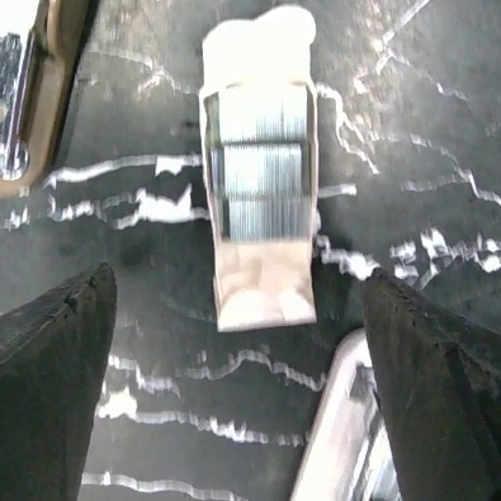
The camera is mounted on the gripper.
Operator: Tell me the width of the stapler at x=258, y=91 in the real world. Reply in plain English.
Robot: Approximately 3.0 cm.
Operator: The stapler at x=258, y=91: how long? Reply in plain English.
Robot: About 8.2 cm, I think.
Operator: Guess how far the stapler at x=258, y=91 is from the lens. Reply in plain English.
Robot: I'd say 13.4 cm.
